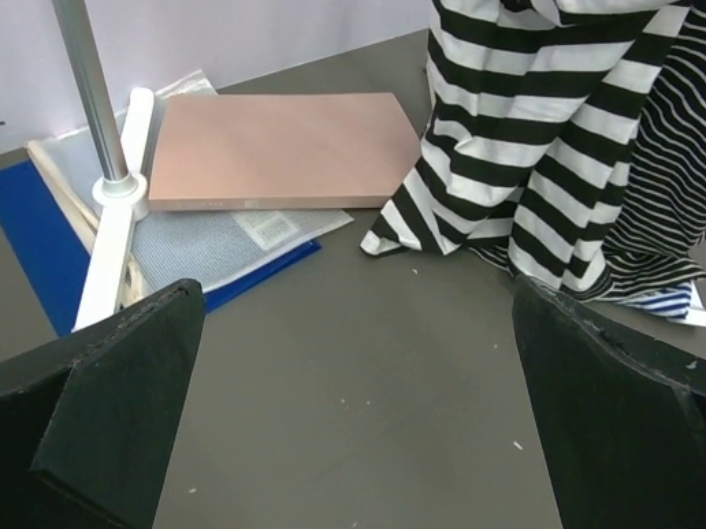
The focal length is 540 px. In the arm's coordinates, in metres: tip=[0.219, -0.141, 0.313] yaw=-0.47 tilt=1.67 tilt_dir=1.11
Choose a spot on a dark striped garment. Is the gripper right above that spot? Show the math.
Dark striped garment: pixel (504, 130)
Spot straight below the gripper: below the picture
Gap right in the picture ≈ 0.118 m
Gap up in the picture ≈ 0.257 m
Picture right, in the arm's axes = (cos(yaw), sin(yaw)) = (cos(-0.47), sin(-0.47)) = (0.892, -0.453)
Picture up, in the arm's axes = (-sin(yaw), cos(yaw)) = (0.453, 0.892)
Move = gap right × picture right + gap up × picture up = 0.118 × (0.892, -0.453) + 0.257 × (0.453, 0.892) = (0.222, 0.176) m
Target = tip + move = (0.219, -0.141) + (0.222, 0.176) = (0.441, 0.035) m
Length of the move = √(0.222² + 0.176²) = 0.283 m
Lined up (within 0.02 m)? 0.283 ≥ 0.02, so no
